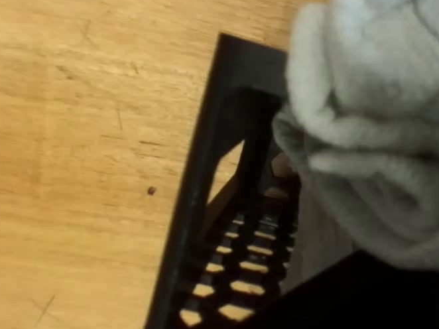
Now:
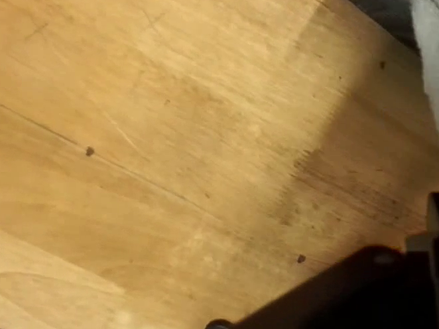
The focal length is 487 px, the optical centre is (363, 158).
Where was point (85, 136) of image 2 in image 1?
out of view
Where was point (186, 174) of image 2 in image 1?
out of view
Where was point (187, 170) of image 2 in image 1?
out of view
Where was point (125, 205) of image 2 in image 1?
out of view
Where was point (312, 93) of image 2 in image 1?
hidden
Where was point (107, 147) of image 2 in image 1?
out of view
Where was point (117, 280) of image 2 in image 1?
out of view
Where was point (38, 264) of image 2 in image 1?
out of view
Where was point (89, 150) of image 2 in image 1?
out of view
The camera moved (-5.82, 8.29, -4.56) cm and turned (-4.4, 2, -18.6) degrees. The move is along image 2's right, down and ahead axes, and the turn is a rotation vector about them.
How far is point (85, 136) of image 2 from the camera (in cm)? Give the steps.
Same point in image 1: out of view, so can't triangulate
Depth by eye ≈ 30.9 cm
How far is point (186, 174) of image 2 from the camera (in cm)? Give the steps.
Same point in image 1: out of view, so can't triangulate
Depth by eye ≈ 31.9 cm
